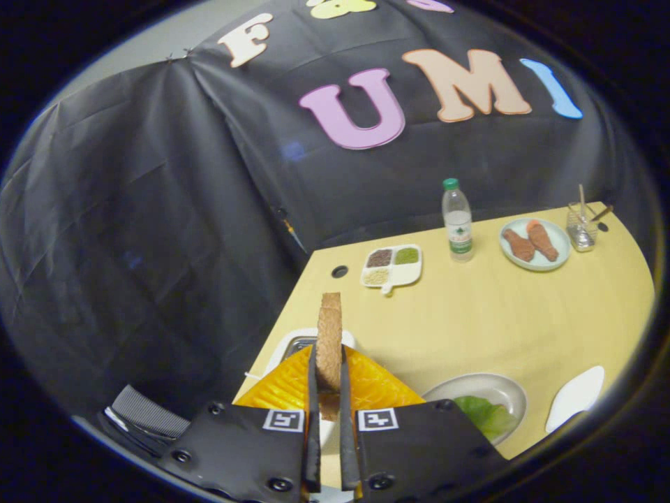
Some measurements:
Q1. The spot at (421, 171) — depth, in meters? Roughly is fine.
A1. The spot at (421, 171) sits about 0.70 meters away.

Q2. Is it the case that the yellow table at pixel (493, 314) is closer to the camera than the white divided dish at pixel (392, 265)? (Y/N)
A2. Y

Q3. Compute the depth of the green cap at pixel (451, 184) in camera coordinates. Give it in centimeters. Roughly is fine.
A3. Estimated at 43 centimeters.

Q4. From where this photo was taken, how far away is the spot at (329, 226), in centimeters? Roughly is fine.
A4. Looks like 91 centimeters.

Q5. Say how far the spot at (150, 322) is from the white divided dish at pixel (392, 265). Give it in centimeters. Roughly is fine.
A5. It comes to 75 centimeters.

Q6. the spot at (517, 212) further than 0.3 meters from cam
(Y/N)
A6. Y

